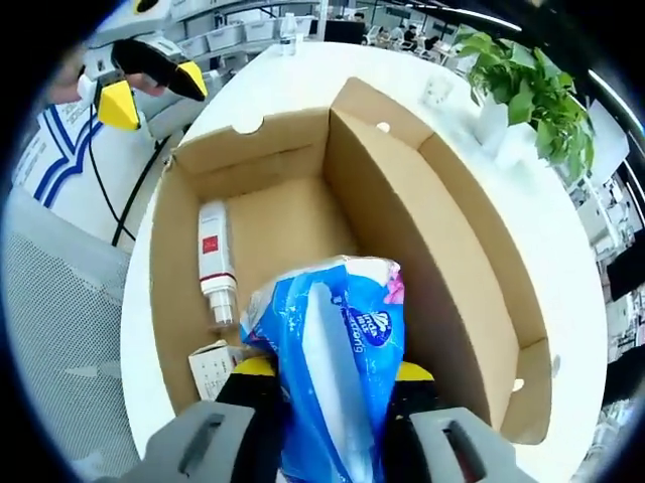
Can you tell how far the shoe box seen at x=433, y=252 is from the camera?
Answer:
0.111 metres, roughly.
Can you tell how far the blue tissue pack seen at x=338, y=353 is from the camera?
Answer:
0.071 metres, roughly.
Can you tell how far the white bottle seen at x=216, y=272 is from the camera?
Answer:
0.151 metres, roughly.
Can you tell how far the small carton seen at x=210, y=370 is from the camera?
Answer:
0.092 metres, roughly.
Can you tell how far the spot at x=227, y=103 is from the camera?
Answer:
0.320 metres, roughly.
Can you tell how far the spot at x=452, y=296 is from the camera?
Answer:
0.101 metres, roughly.
